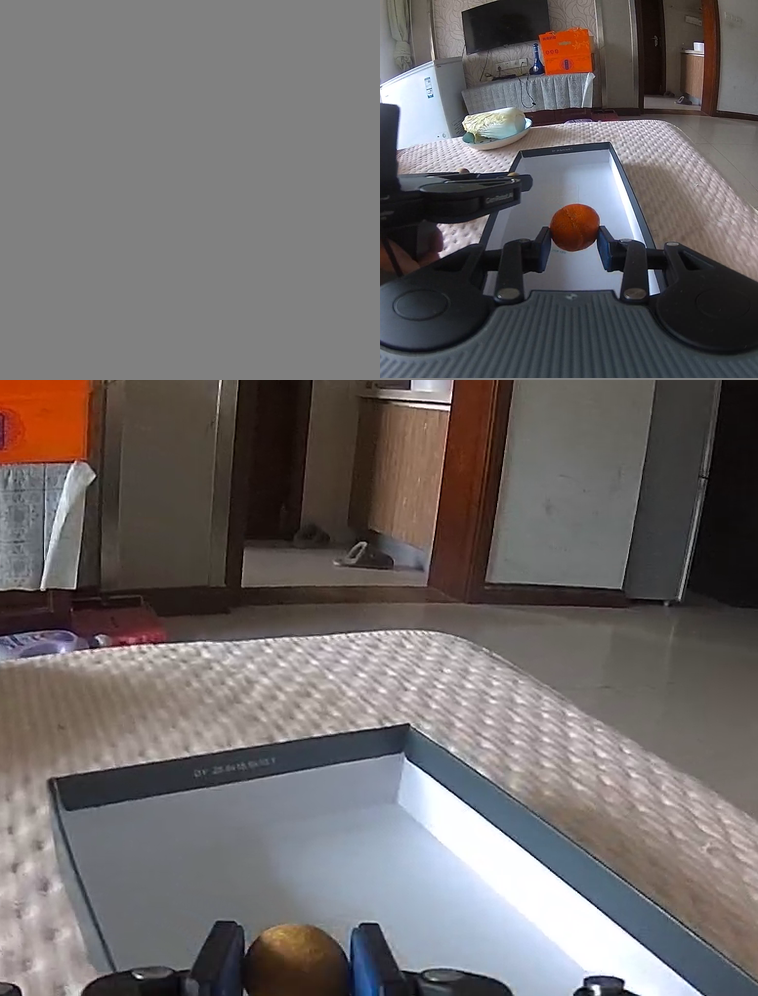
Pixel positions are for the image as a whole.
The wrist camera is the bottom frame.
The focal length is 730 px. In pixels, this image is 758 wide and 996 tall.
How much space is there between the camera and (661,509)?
3.171 meters

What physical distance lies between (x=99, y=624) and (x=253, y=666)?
4.830 feet

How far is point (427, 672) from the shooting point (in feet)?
1.812

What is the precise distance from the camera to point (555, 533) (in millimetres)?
2879

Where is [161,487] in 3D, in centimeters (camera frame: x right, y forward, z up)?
(-62.5, 202.5, 59.9)

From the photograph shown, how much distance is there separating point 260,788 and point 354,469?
11.499 feet

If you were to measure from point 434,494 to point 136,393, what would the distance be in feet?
4.969

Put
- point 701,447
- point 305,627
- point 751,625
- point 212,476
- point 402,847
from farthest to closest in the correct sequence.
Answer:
point 751,625 > point 701,447 > point 305,627 > point 212,476 > point 402,847

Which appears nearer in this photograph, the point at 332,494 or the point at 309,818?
the point at 309,818

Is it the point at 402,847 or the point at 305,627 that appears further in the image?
the point at 305,627

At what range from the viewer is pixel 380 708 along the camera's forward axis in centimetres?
47.6

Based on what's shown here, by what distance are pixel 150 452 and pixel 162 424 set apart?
0.091 meters

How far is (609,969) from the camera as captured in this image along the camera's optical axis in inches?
9.66

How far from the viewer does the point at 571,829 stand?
0.361 meters

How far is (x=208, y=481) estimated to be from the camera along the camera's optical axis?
6.859 ft

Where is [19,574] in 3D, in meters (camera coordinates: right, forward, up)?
(-0.832, 1.556, 0.287)

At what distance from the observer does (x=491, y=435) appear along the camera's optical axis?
2.542m

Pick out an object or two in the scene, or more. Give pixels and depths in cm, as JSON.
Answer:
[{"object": "small brown round fruit", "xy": [297, 973], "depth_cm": 12.4}]
